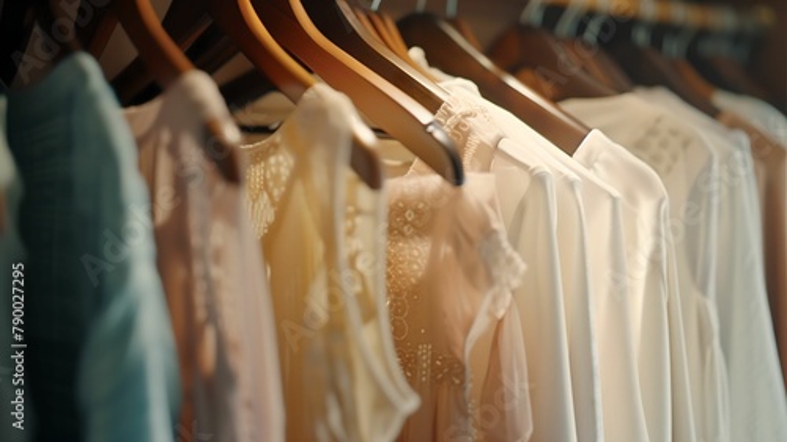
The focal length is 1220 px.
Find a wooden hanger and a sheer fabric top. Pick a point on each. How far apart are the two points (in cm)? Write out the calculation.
Wooden hanger: at (490, 79), depth ~ 122.5 cm
Sheer fabric top: at (457, 294), depth ~ 101.4 cm
Offset across the image ~ 20.8 cm
Depth offset = 122.5 - 101.4 = 21.1 cm
Straight-line distance = sqrt(offset across the image**2 + depth offset**2) = sqrt(20.8**2 + 21.1**2) = 29.6 cm
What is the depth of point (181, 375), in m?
0.936
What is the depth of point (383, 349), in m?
0.939
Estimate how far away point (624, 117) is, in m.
1.271
